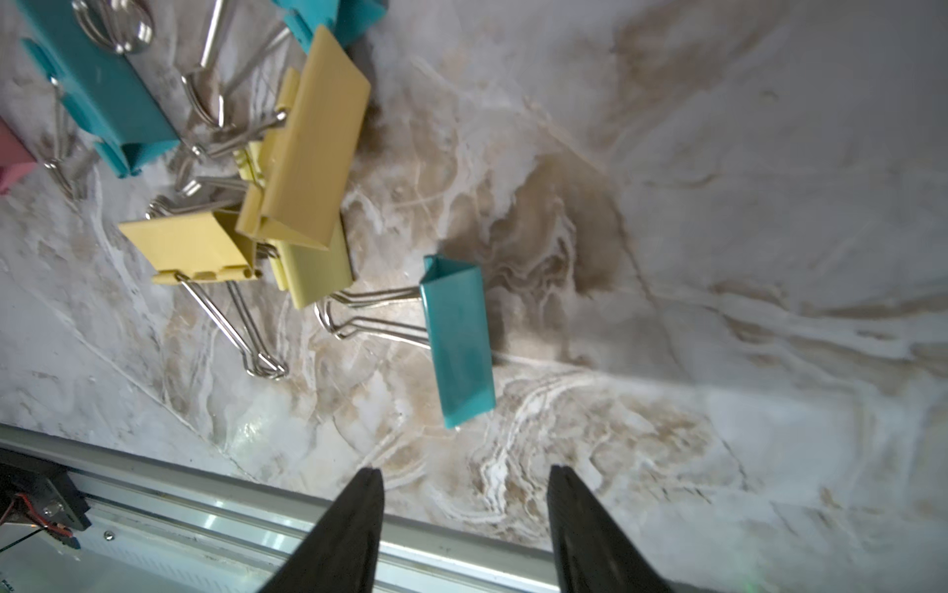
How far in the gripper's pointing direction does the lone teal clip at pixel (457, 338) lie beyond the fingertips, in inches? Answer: 0.9 inches in the pointing direction.
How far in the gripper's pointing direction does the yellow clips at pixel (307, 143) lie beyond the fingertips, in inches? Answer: 1.1 inches in the pointing direction.
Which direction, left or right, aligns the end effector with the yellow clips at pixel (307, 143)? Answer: Left!
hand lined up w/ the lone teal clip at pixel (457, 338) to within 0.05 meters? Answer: yes
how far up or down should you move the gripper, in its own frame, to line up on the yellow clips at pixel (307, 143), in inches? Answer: Move the gripper 3.2 inches up.
